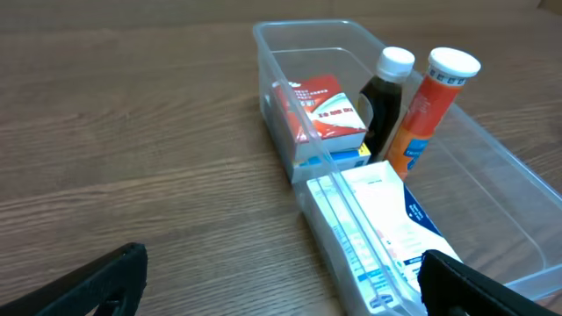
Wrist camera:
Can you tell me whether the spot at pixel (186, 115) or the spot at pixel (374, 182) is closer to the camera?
the spot at pixel (374, 182)
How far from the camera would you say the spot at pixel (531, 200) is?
194 mm
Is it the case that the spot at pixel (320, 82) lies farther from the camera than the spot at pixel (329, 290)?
yes
